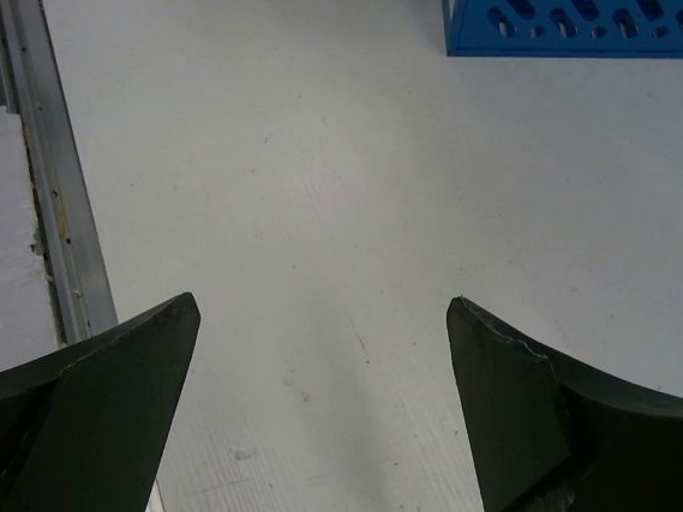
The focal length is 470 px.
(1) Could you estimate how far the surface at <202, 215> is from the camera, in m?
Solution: 0.377 meters
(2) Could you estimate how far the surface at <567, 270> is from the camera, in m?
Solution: 0.345 meters
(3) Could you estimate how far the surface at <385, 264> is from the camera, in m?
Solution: 0.354 meters
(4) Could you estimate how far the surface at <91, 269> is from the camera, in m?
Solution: 0.362 meters
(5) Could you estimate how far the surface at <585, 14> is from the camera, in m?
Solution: 0.403 meters
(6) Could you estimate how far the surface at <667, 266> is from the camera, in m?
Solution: 0.343 meters
